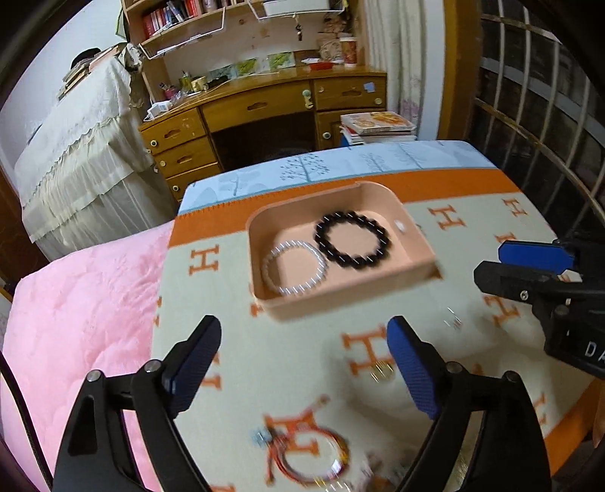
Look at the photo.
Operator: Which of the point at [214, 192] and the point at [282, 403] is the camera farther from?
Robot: For the point at [214, 192] versus the point at [282, 403], the deeper object is the point at [214, 192].
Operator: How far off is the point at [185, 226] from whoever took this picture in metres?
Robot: From where the picture was taken, the point at [185, 226] is about 0.350 meters away.
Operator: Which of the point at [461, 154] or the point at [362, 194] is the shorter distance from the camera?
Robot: In the depth comparison of the point at [461, 154] and the point at [362, 194], the closer one is the point at [362, 194].
